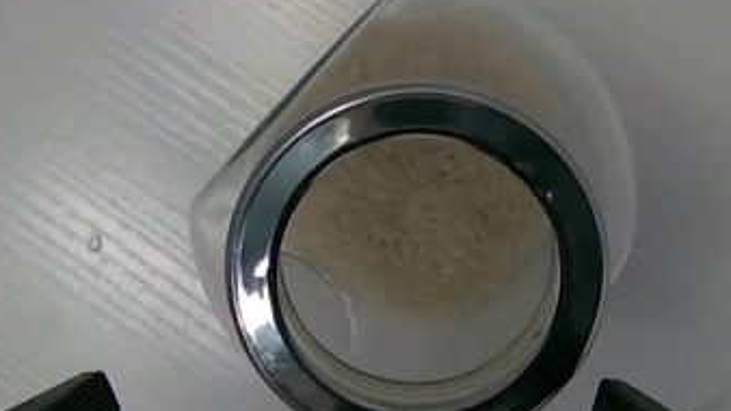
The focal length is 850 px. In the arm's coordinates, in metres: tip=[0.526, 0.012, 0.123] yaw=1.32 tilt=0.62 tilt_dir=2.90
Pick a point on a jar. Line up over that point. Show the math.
Jar: at (416, 234)
Spot straight below the gripper: (349, 376)
Gap right in the image ≈ 0.014 m
Gap up in the image ≈ 0.009 m
Image right, in the arm's axes = (cos(yaw), sin(yaw)) = (cos(1.32), sin(1.32)) = (0.248, 0.969)
Image up, in the arm's axes = (-sin(yaw), cos(yaw)) = (-0.969, 0.248)
Move = gap right × image right + gap up × image up = 0.014 × (0.248, 0.969) + 0.009 × (-0.969, 0.248) = (-0.005, 0.016) m
Goal = tip + move = (0.526, 0.012) + (-0.005, 0.016) = (0.521, 0.028) m
Length of the move = √((-0.005)² + 0.016²) = 0.017 m
Lined up before moving (within 0.02 m)? 0.017 < 0.02, so yes
